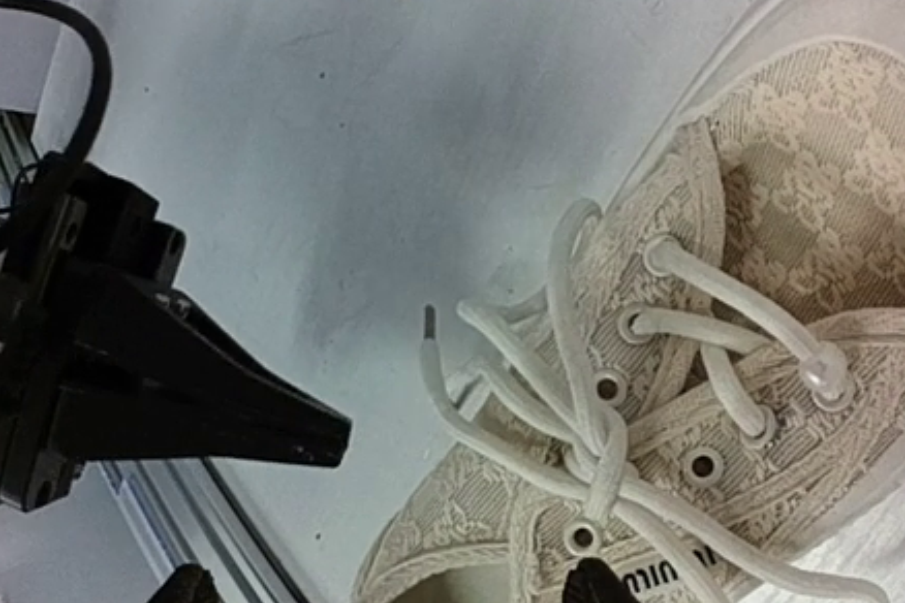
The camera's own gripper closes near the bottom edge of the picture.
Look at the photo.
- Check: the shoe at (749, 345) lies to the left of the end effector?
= no
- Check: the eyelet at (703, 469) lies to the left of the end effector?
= no
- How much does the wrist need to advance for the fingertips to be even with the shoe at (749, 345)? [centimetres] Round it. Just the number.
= 5
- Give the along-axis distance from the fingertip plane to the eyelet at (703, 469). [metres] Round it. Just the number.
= 0.04
